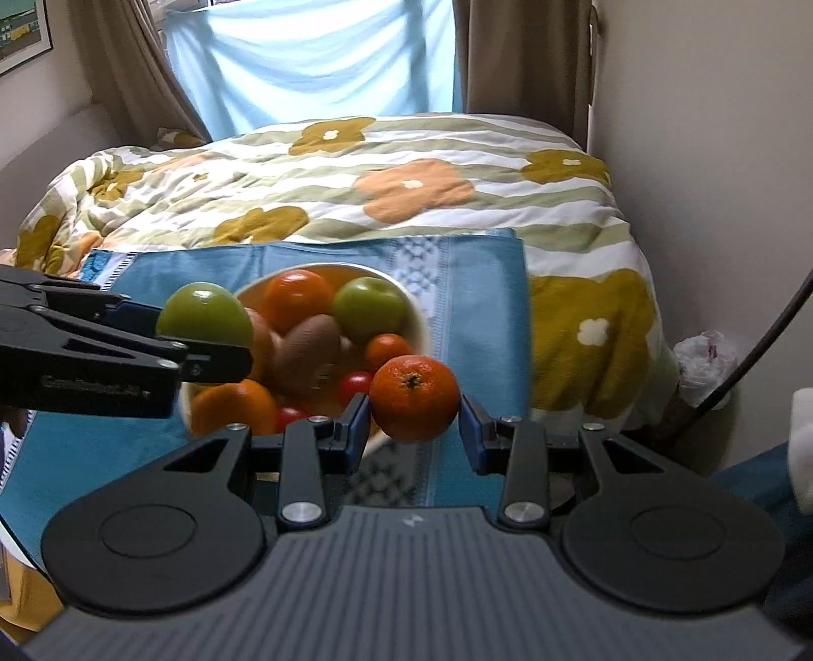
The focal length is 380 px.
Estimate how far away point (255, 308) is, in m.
0.333
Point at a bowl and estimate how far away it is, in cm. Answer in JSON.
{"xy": [407, 300], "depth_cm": 29.9}
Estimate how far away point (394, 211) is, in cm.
81.2
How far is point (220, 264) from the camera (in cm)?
41.9
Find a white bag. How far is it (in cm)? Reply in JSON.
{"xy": [707, 356], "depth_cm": 56.2}
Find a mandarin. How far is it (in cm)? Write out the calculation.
Location: (414, 397)
Edge pixels: (414, 354), (414, 442)
Apparent size = 442 - 354 = 88 px
Real size ≈ 3.3 cm
Distance from the camera = focal length · real size / apparent size = 380 · 3.3 / 88 = 14.2 cm
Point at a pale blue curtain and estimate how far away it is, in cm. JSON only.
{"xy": [305, 61], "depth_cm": 132.4}
